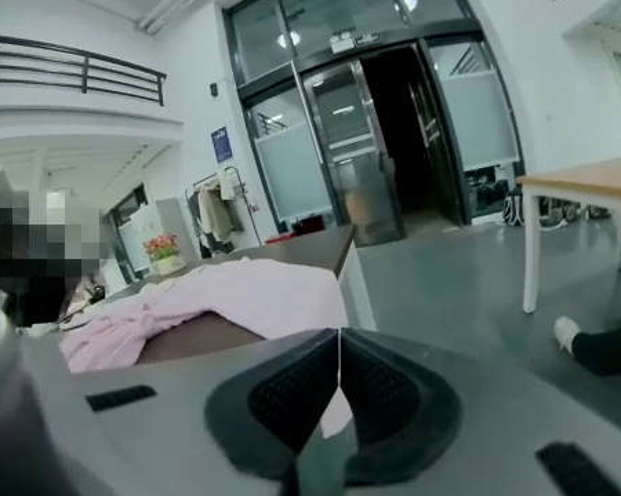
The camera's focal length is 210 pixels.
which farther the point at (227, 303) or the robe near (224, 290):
the robe near (224, 290)
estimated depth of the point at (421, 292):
56 in
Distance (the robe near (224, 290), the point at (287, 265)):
6 in
